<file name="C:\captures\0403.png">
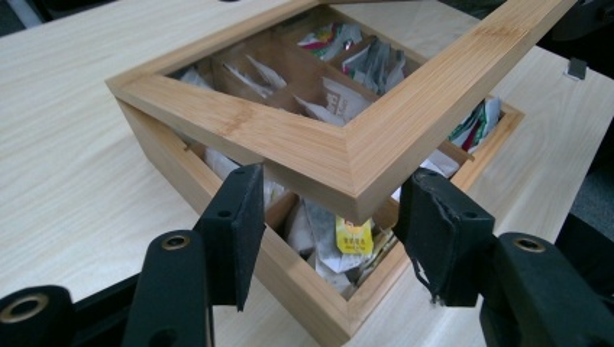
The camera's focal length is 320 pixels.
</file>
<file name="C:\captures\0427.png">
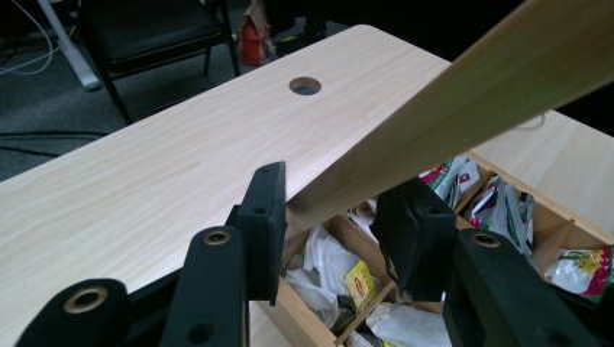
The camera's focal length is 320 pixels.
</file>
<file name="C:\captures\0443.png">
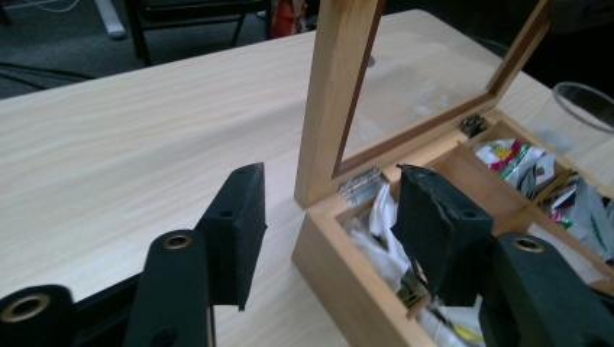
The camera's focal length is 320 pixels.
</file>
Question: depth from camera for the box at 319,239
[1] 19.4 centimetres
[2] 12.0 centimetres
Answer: [1]

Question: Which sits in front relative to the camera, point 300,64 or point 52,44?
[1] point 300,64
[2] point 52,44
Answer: [1]

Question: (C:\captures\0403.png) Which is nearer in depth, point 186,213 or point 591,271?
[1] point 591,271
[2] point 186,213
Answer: [2]

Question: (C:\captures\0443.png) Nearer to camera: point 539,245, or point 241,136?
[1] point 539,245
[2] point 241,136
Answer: [1]

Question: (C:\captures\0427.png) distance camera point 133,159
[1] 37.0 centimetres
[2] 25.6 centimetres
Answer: [1]

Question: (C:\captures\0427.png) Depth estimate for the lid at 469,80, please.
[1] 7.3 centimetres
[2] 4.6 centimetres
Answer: [2]

